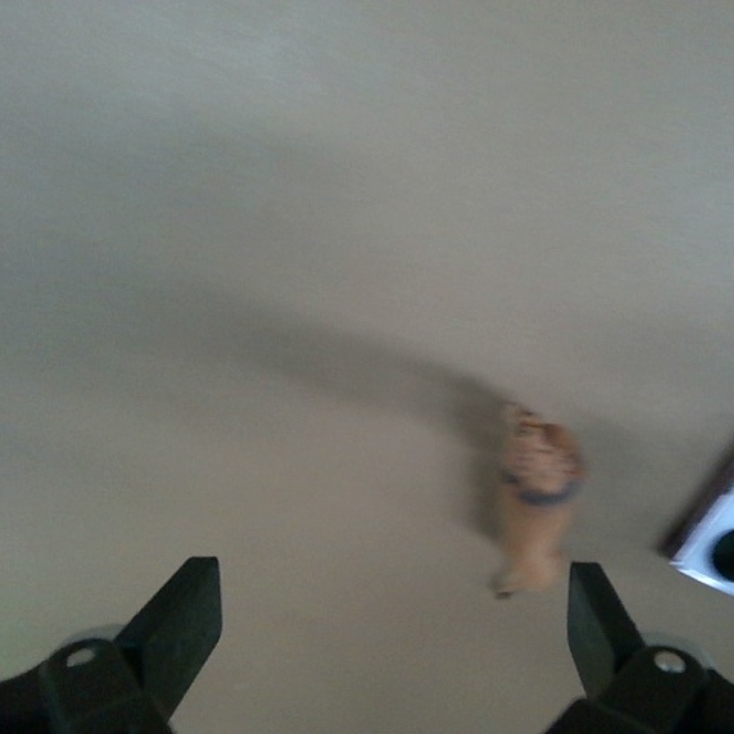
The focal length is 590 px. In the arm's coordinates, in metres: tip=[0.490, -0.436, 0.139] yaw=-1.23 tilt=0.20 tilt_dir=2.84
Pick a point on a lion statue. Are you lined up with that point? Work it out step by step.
Lion statue: pixel (534, 496)
Spot straight below the gripper: (445, 428)
Gap right in the image ~ 0.041 m
Gap up in the image ~ -0.003 m
Image right, in the arm's axes = (cos(yaw), sin(yaw)) = (cos(-1.23), sin(-1.23)) = (0.334, -0.942)
Image up, in the arm's axes = (-sin(yaw), cos(yaw)) = (0.942, 0.334)
Move = gap right * image right + gap up * image up = 0.041 * (0.334, -0.942) + (-0.003) * (0.942, 0.334) = (0.011, -0.040) m
Goal = tip + move = (0.490, -0.436) + (0.011, -0.040) = (0.501, -0.476) m
Distance to move = sqrt(0.011**2 + (-0.040)**2) = 0.041 m
Lined up (within 0.02 m)? 0.041 >= 0.02, so no
